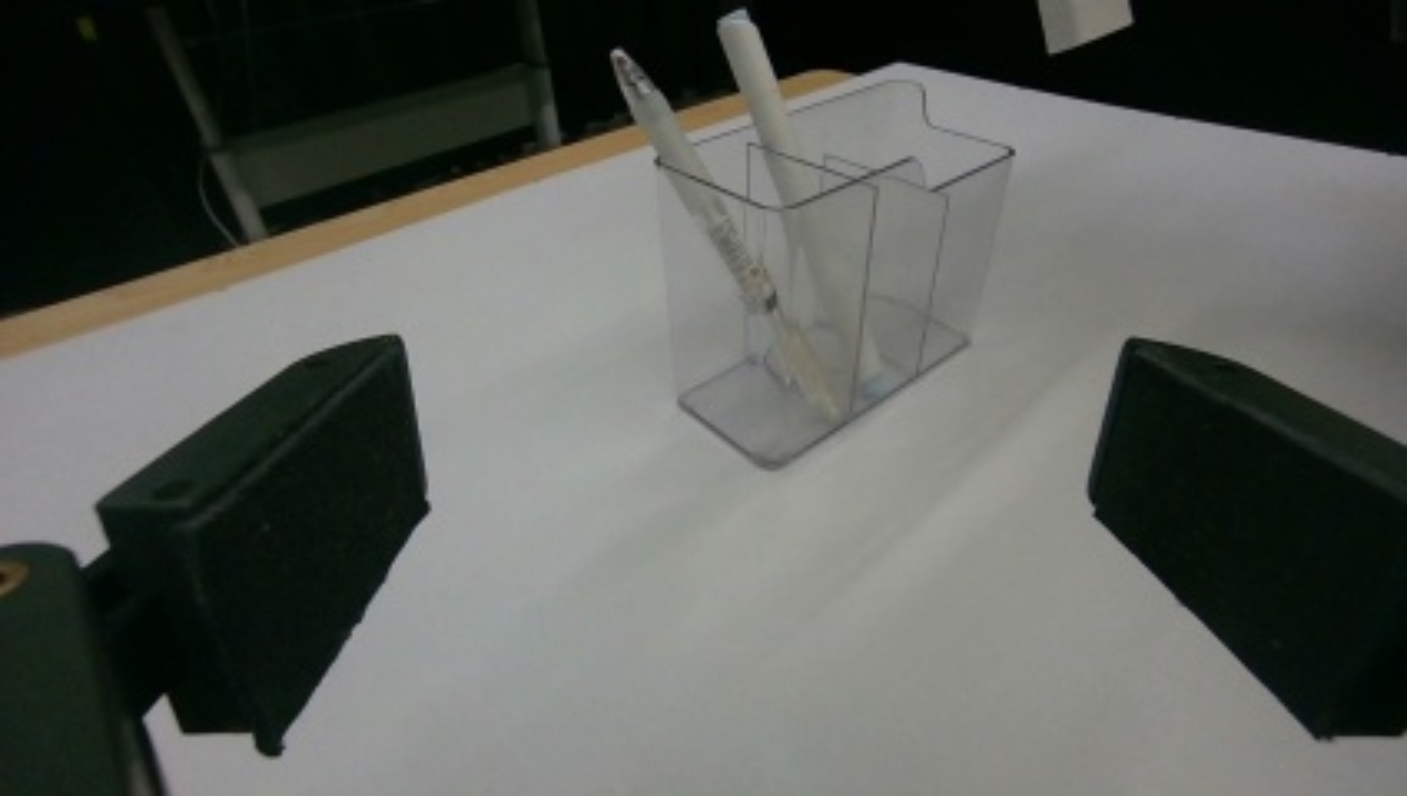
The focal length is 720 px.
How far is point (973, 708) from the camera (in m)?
0.188
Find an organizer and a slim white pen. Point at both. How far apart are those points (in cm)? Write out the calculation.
Organizer: pixel (871, 250), depth ~ 23.2 cm
Slim white pen: pixel (741, 38), depth ~ 23.8 cm
Gap in the image plane ~ 8.3 cm
Depth gap = 23.8 - 23.2 = 0.6 cm
Distance = sqrt(gap in the image plane**2 + depth gap**2) = sqrt(8.3**2 + 0.6**2) = 8.3 cm
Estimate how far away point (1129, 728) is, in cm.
18.2
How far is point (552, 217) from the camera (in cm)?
44.5
